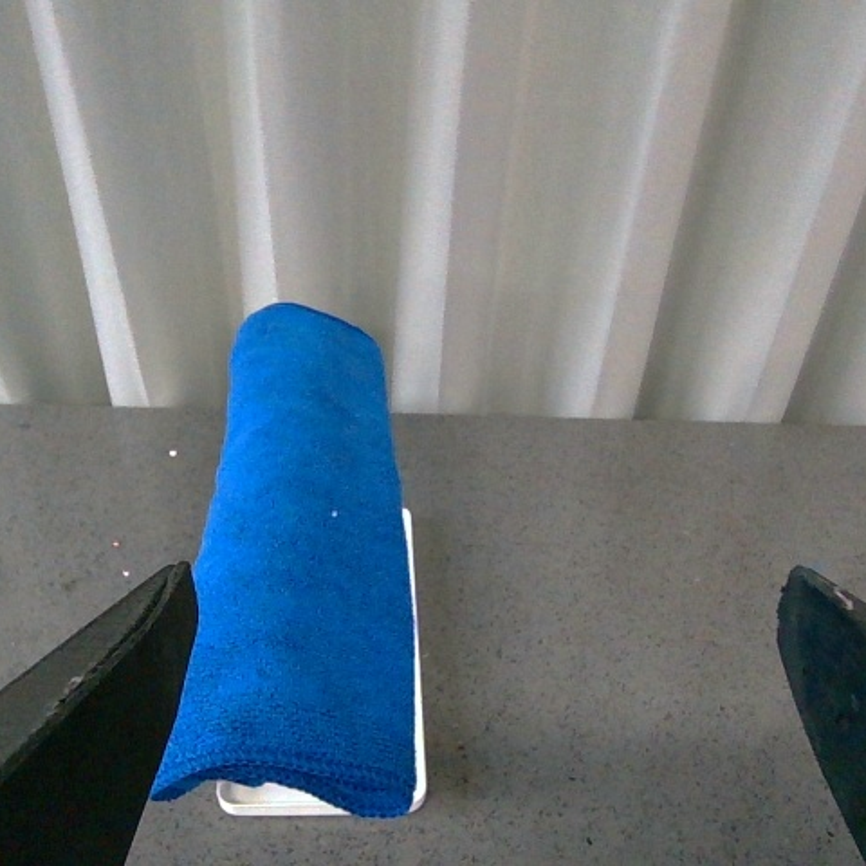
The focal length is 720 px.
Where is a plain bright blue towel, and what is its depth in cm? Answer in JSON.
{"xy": [300, 675], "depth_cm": 27.6}
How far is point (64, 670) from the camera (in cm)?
7.6
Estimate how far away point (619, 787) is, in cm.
37.9
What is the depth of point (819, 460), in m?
0.683
